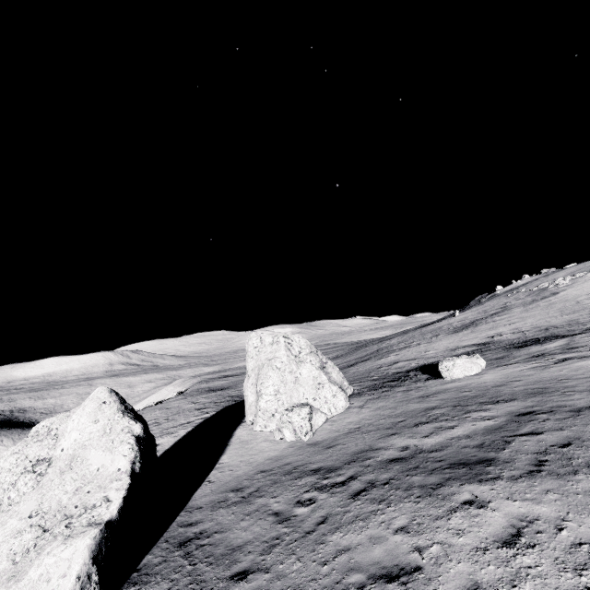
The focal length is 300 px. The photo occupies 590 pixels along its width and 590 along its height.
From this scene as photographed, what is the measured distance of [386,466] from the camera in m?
9.90

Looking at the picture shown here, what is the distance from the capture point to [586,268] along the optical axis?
47.2 meters

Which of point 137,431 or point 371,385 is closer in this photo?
point 137,431

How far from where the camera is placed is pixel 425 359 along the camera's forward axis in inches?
1071

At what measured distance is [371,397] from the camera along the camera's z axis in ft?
61.8

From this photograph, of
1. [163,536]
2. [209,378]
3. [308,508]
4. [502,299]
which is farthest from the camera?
[209,378]

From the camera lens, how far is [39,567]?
7.44 metres

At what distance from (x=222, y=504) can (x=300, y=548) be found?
16.5 ft

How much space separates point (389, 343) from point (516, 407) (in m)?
38.2

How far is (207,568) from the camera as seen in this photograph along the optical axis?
8039 millimetres

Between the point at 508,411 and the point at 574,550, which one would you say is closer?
the point at 574,550

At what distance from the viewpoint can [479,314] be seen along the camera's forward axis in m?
45.8

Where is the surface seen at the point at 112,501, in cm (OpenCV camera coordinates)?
(-560, 634, 908)

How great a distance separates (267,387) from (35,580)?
10.5m

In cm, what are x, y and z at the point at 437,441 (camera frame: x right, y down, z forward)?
(515, 529, 1067)

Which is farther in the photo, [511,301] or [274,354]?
[511,301]

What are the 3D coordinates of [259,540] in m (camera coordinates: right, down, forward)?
(-1.02, 7.07, 8.48)

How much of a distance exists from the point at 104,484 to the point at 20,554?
7.38 feet

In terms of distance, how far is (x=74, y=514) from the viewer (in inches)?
349

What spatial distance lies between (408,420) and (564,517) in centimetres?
765

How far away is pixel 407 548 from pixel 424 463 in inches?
135

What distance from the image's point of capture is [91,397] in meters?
12.0

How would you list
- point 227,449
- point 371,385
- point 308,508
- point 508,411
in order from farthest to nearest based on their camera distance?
1. point 371,385
2. point 227,449
3. point 508,411
4. point 308,508
